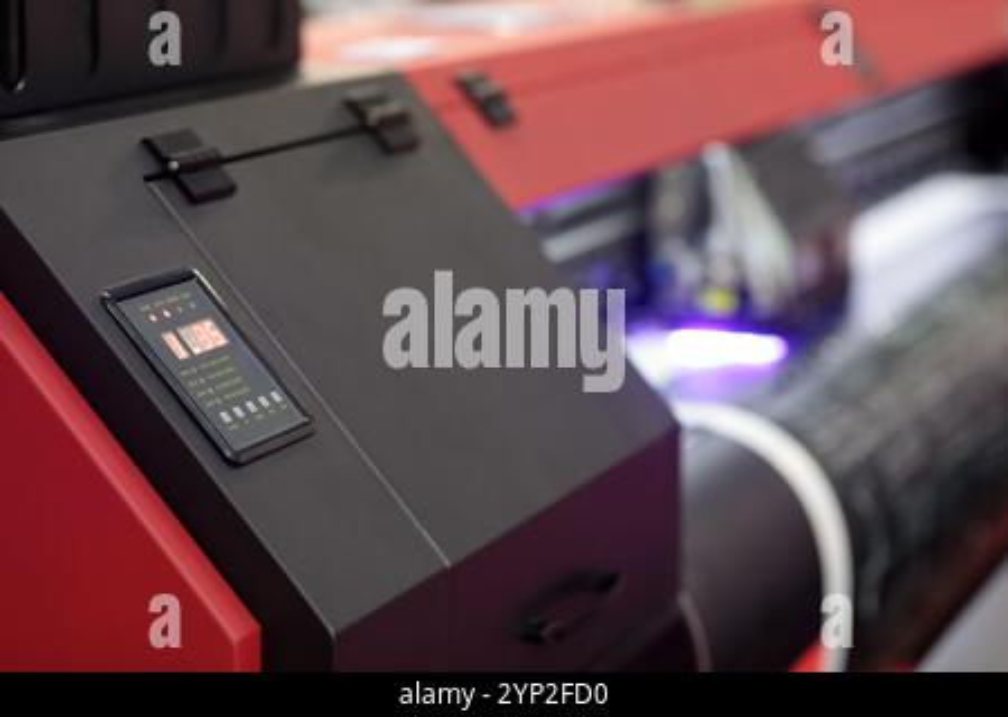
So how far away from us is point (1006, 317) in this picture?
[A] 4.37 m
[B] 6.66 m
[C] 1.88 m
[D] 2.87 m
D
Find the distance between the digital display screen at (209, 366) and the camera.
[A] 2.79 m
[B] 1.49 m
[C] 0.79 m
B
Where along the depth axis is the white cable, counting from the camera?
[A] 1.23 m
[B] 3.96 m
[C] 2.20 m
[D] 7.11 m
C
At what distance from the camera does the black metal bracket at (193, 166) appear?
[A] 0.70 m
[B] 1.05 m
[C] 0.47 m
[D] 1.56 m
D
What depth would a depth sensor at the camera report for the black handle?
[A] 1.64 m
[B] 3.33 m
A
